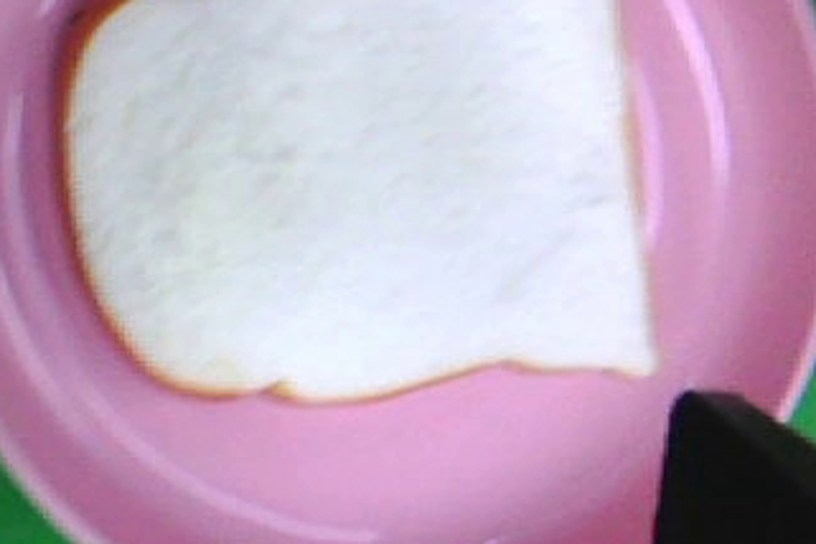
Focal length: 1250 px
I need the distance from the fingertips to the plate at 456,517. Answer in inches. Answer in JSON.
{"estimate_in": 7.4}

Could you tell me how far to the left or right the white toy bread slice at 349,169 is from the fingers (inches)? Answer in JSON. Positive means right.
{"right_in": 0.9}

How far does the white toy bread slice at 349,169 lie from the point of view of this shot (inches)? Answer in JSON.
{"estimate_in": 10.5}

